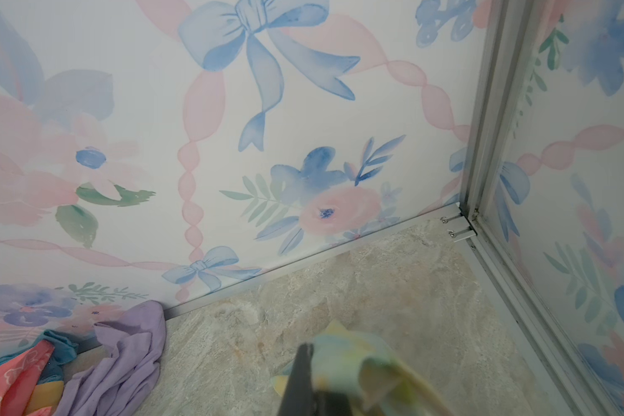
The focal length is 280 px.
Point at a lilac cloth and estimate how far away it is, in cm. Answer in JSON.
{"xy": [106, 391], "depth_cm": 46.2}
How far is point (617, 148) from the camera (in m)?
0.246
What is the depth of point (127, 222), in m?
0.408
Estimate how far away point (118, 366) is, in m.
0.479
